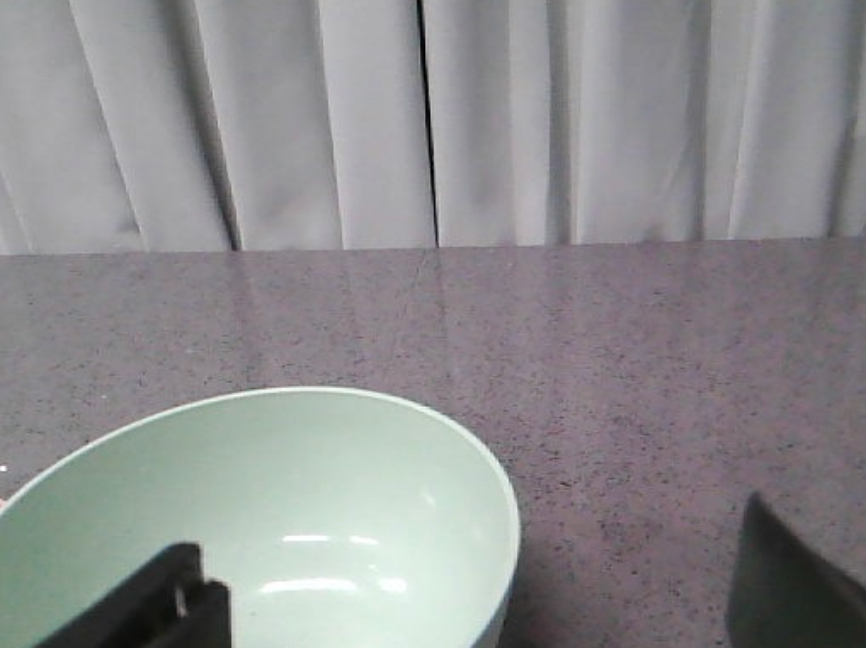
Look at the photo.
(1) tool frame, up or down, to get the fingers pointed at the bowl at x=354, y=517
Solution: To aim directly at the bowl at x=354, y=517, the end effector must shift, in its own frame, down.
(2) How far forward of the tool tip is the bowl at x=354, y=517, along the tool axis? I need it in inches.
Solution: Only counting the approach direction, the bowl at x=354, y=517 is forward of the fingertip plane by 9.8 in.
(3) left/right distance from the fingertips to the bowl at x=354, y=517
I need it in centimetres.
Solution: With respect to the gripper tips, the lateral displacement of the bowl at x=354, y=517 is 5.4 cm to the left.
